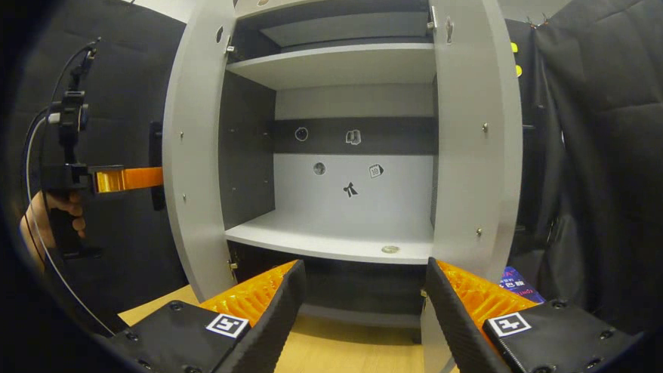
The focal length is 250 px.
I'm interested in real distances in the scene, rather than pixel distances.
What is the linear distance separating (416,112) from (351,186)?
12.77 inches

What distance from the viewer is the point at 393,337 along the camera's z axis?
0.492 metres

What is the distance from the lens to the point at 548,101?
0.639 meters

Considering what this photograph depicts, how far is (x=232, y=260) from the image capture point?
0.544 metres

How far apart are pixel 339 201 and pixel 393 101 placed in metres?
0.392

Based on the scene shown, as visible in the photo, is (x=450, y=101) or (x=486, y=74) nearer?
(x=486, y=74)

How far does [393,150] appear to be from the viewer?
691mm

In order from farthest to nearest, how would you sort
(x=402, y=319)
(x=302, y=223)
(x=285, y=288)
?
(x=302, y=223) → (x=402, y=319) → (x=285, y=288)

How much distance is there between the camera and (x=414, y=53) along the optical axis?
0.382 m

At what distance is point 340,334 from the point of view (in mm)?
520

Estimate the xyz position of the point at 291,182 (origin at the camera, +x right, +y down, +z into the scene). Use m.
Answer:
(-0.137, -0.014, 0.809)

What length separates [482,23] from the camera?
129mm

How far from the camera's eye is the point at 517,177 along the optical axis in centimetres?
13.6

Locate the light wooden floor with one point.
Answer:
(365, 368)

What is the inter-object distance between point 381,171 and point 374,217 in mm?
163

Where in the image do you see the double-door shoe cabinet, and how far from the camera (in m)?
(343, 112), 0.712 m

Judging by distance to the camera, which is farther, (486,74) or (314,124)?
(314,124)

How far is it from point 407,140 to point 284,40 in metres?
0.511

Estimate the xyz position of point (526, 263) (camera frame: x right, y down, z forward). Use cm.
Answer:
(84.4, 43.3, 77.2)
